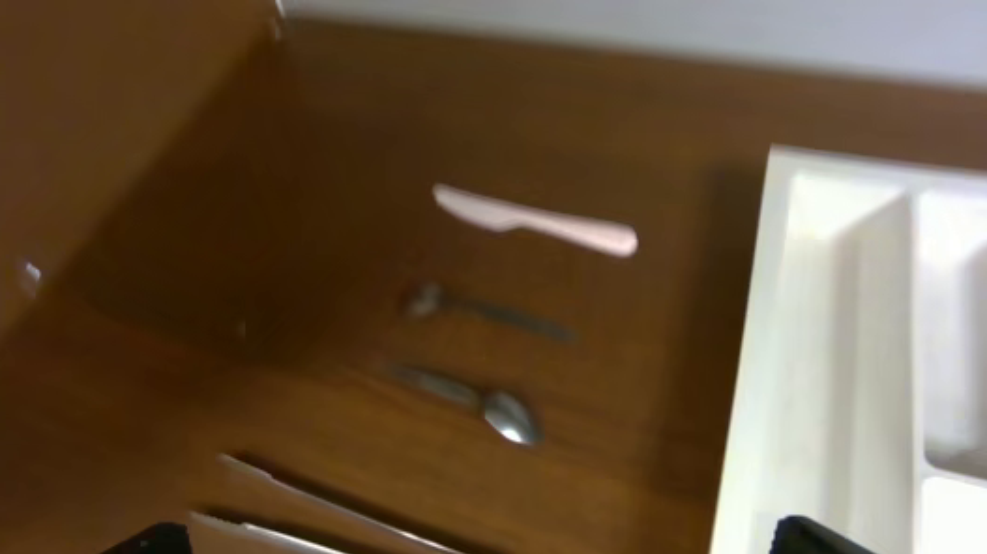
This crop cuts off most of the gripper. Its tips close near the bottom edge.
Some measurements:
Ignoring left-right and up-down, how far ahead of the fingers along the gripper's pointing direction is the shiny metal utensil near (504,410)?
Roughly 0.270 meters.
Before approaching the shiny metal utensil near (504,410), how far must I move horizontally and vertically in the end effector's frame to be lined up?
Right: 0.012 meters, then down: 0.148 meters.
